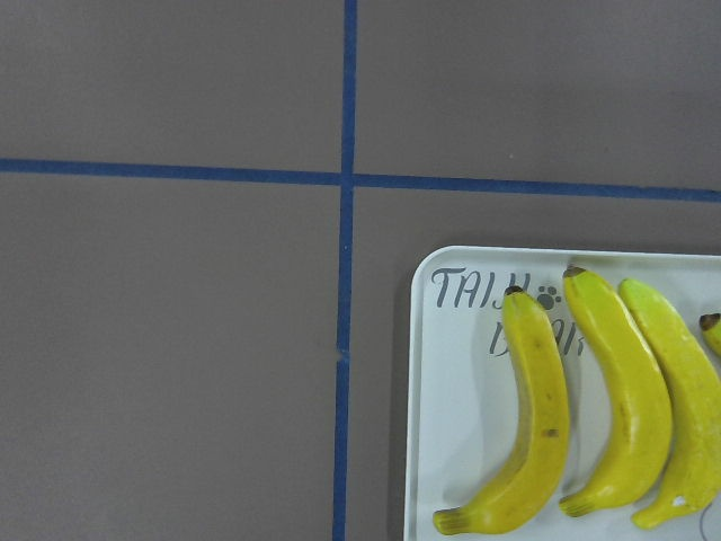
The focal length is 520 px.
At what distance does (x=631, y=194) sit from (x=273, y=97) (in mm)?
290

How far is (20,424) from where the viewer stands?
0.386 meters

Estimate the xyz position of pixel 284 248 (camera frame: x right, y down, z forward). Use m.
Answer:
(-0.058, -0.019, 0.397)

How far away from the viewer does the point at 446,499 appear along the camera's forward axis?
410mm

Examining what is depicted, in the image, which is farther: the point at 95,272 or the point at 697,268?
the point at 697,268

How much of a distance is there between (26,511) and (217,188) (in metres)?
0.280

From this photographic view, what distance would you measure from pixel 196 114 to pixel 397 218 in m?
0.168

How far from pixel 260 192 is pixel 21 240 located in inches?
6.96

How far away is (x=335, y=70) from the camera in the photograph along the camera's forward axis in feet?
1.293

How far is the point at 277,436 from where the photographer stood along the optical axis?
0.401m

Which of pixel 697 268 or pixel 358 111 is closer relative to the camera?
pixel 358 111

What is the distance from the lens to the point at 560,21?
406 mm

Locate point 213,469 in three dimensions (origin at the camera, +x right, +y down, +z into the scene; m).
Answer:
(-0.112, 0.149, 0.398)

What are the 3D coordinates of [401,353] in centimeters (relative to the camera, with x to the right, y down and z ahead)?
(3.1, 6.2, 40.7)

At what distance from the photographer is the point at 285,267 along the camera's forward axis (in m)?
0.397

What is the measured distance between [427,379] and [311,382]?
0.294 ft

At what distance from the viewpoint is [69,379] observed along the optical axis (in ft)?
1.272

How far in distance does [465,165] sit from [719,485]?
319 millimetres

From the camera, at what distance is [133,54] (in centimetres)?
38.3

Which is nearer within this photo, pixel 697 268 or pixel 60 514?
pixel 60 514

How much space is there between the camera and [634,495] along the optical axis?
40.0cm
